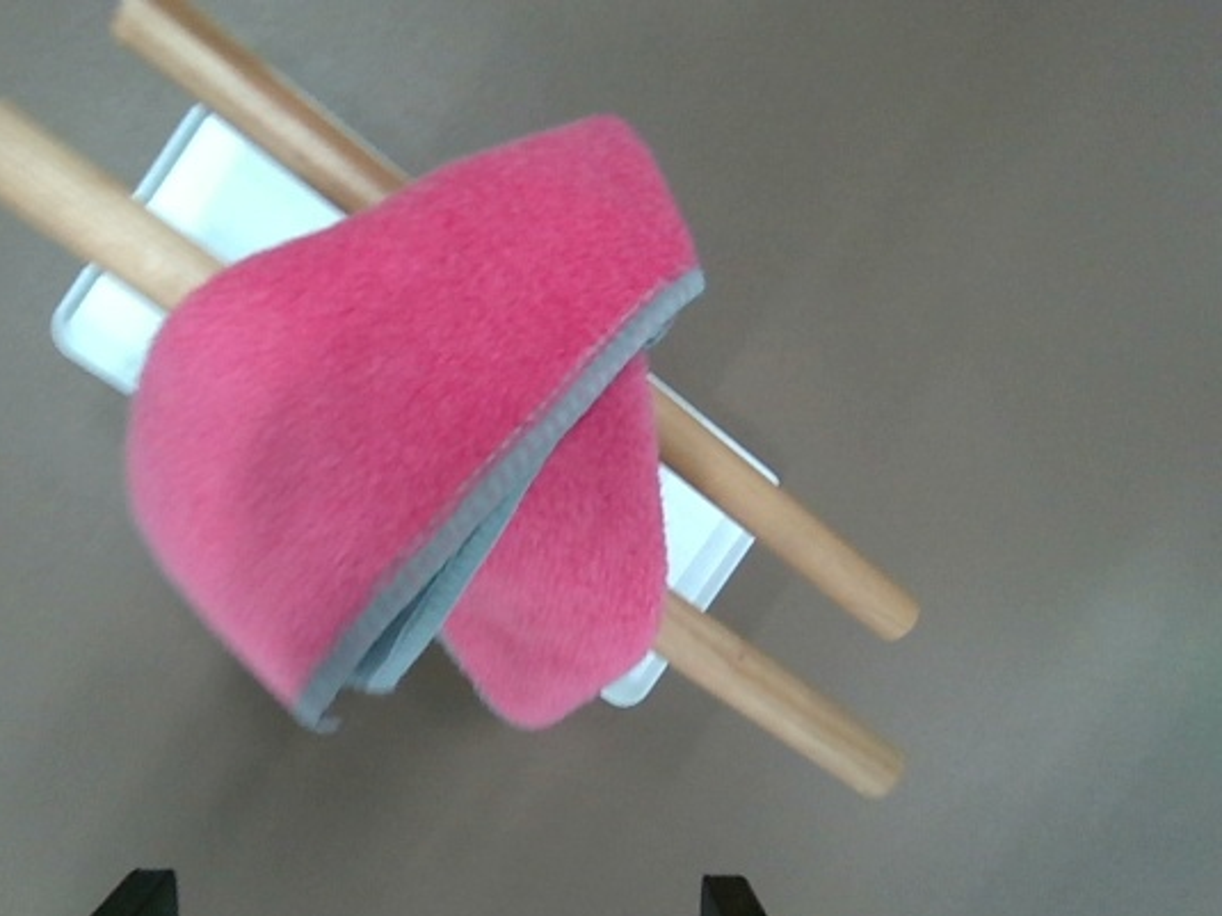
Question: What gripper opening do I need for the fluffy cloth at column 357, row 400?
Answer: To fit around the fluffy cloth at column 357, row 400, the fingers should spread 4.2 in.

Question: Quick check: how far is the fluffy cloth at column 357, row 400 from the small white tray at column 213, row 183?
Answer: From the fluffy cloth at column 357, row 400 to the small white tray at column 213, row 183 it is 6.4 in.

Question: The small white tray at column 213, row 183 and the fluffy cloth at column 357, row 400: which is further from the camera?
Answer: Out of the small white tray at column 213, row 183 and the fluffy cloth at column 357, row 400, the one further from the camera is the small white tray.

